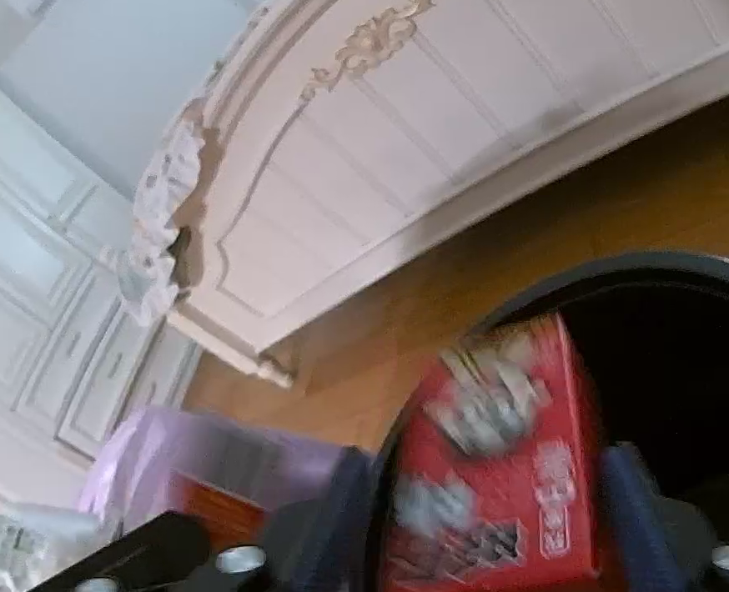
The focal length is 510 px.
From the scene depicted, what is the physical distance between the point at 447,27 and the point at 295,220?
0.53 meters

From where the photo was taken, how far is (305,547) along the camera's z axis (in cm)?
8.5

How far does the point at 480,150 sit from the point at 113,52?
8.388 feet

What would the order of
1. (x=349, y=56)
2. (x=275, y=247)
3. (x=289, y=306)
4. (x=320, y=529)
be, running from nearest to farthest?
(x=320, y=529) < (x=349, y=56) < (x=275, y=247) < (x=289, y=306)

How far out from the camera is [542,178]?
2.937ft

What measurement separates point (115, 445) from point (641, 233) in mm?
875

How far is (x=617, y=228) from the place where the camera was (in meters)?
0.89

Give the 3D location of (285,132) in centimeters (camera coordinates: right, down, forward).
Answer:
(-15.7, -30.5, 93.1)

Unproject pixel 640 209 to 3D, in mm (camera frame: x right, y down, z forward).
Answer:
(514, -174, 868)

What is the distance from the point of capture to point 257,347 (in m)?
1.51

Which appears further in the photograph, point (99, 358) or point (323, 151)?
point (99, 358)

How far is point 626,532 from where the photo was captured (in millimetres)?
83

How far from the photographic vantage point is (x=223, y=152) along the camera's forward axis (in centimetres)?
97.9

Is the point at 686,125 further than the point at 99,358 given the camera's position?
No

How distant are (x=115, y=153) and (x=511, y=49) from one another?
8.346 feet

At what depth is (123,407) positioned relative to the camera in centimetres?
221.4

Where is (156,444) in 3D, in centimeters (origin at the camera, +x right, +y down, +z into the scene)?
(-14.3, 9.4, 31.5)

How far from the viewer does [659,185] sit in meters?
0.86

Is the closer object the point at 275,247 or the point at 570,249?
the point at 570,249

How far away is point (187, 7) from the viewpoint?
2.53 meters

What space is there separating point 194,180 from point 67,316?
5.496ft

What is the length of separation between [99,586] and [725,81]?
3.097ft

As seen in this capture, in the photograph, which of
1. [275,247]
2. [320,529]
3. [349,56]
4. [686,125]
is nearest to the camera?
[320,529]
